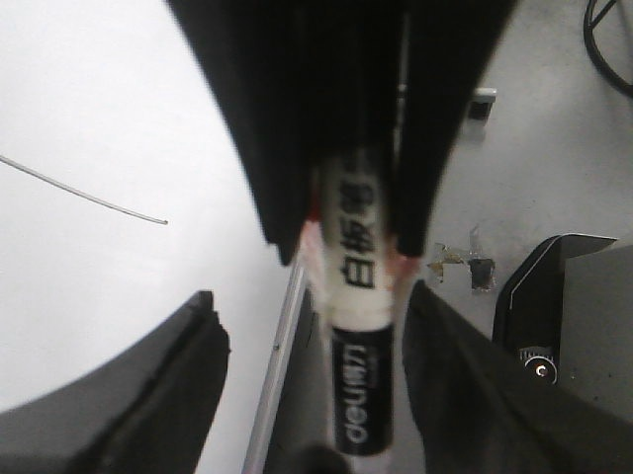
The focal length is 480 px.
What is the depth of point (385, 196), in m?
0.077
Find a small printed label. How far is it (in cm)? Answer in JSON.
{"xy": [361, 355], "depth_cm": 9.0}
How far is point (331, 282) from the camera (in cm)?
8.6
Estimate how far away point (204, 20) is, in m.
0.064
